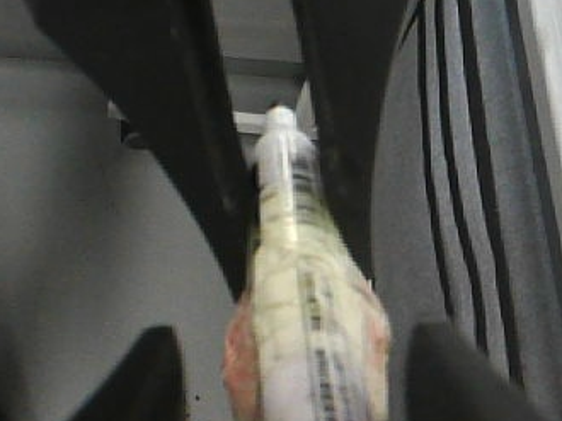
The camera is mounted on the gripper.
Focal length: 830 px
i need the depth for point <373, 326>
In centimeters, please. Maybe 12.6 cm.
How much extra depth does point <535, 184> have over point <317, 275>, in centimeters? Roughly 33.2 cm farther from the camera.
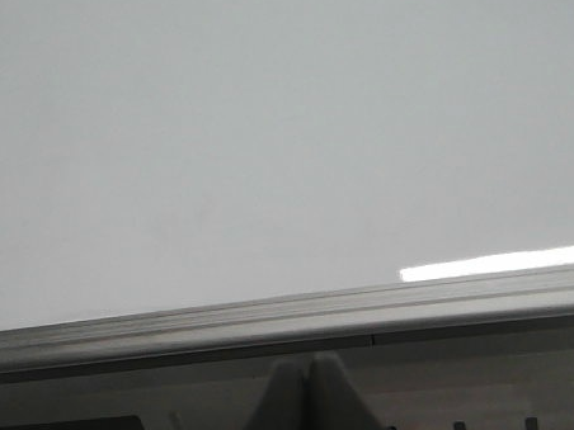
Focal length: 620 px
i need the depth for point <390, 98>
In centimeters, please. Maybe 29.3 cm.
